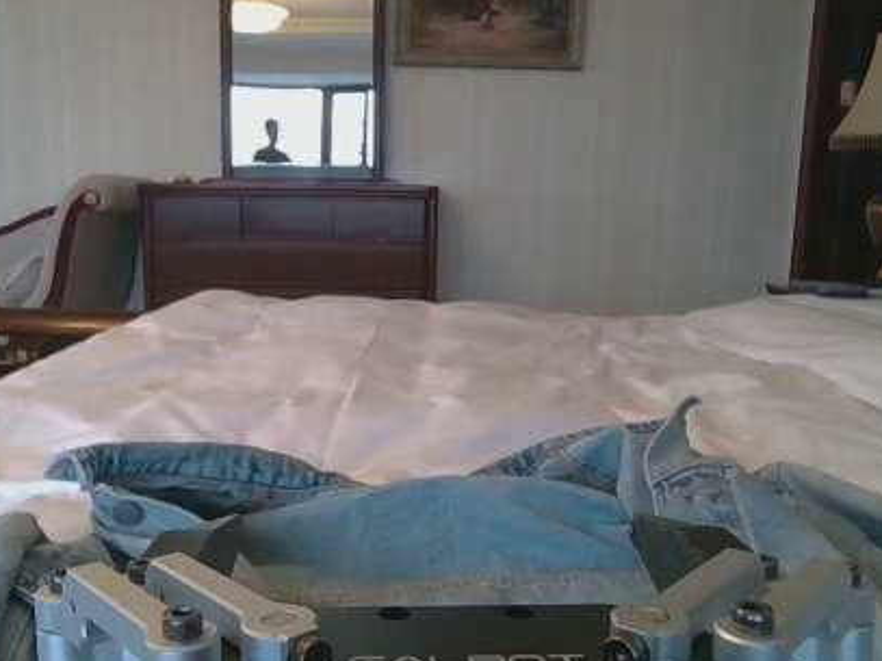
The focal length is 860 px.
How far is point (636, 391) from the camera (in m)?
1.081
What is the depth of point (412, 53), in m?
3.647
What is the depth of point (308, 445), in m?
0.829
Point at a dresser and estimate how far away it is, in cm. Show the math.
Pixel: (252, 237)
Opposite edges: (143, 245), (435, 236)
Apparent size = √((435 − 143)² + (245 − 236)²) = 292 px
True size ≈ 114.1 cm
Depth = focal length × true size ÷ apparent size = 860 × 114.1 ÷ 292 = 336.0 cm
